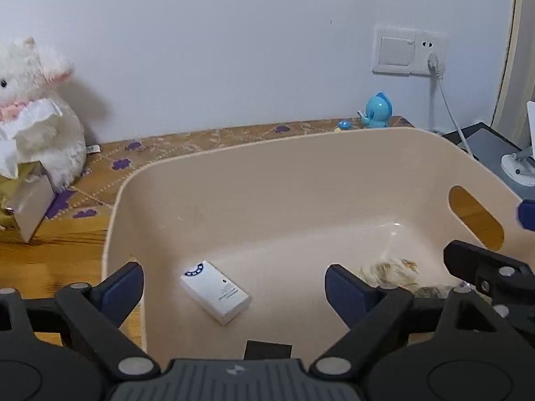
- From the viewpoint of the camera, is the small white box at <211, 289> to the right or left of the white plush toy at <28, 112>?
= right
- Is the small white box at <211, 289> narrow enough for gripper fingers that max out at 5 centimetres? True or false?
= true
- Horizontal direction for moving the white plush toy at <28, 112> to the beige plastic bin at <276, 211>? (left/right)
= right
